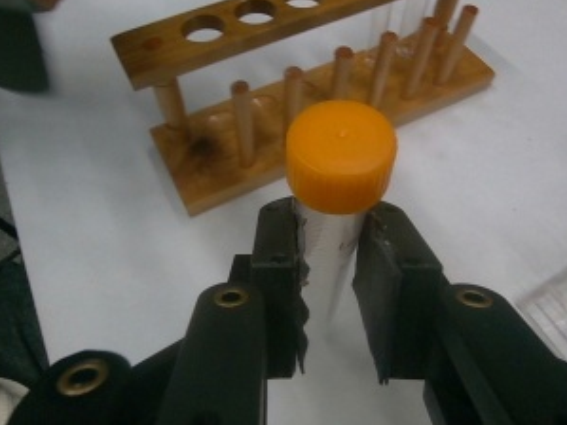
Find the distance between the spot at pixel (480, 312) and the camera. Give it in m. ~0.066 m.
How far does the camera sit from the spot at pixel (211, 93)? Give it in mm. ~310 mm.
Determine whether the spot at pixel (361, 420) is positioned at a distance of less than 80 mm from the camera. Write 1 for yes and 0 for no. 0
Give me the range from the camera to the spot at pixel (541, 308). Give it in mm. ~216 mm.
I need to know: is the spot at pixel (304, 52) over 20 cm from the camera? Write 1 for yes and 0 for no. 1
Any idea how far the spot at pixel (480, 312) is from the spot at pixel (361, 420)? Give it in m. ~0.150 m.
